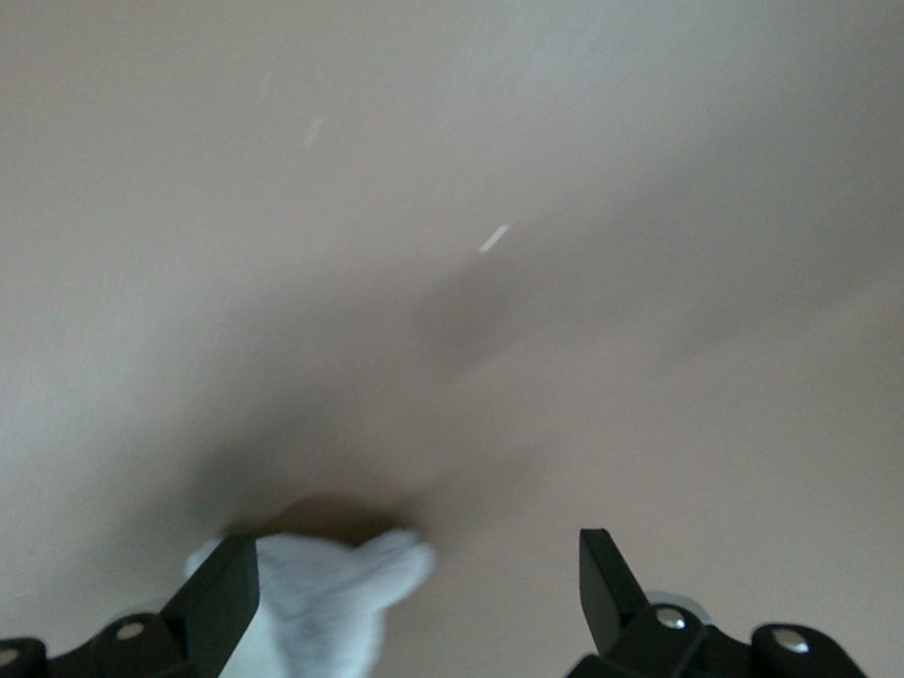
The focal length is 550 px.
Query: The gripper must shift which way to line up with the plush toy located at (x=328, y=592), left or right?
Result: Left.
